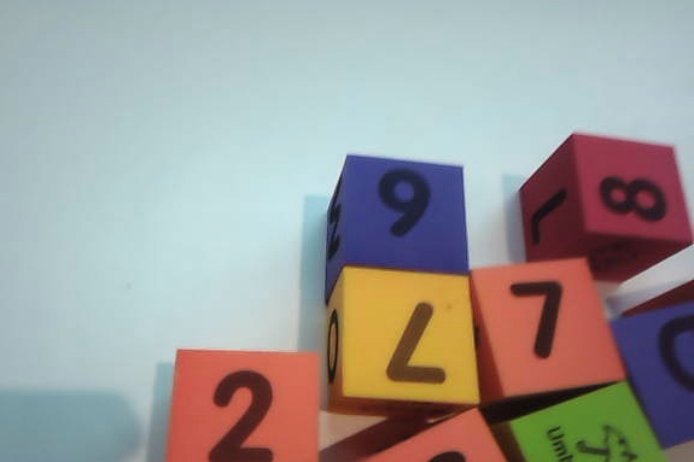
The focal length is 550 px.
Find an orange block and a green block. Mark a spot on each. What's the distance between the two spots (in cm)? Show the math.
Orange block: at (244, 407), depth ≈ 18.4 cm
Green block: at (588, 457), depth ≈ 19.5 cm
Gap across the image ≈ 12.2 cm
Depth gap = 19.5 − 18.4 = 1.1 cm
Straight-line distance = √(gap across the image² + depth gap²) = √(12.2² + 1.1²) = 12.2 cm
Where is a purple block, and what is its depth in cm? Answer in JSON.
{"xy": [397, 211], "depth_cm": 22.0}
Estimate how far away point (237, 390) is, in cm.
18.6
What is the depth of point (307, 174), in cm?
27.9
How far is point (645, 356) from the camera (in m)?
0.212
